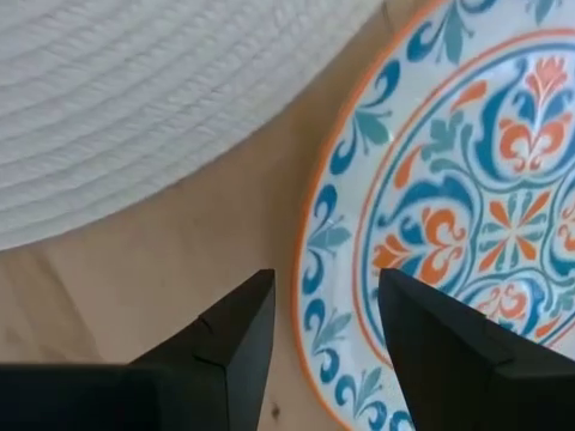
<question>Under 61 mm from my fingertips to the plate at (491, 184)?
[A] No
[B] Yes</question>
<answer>[A]</answer>
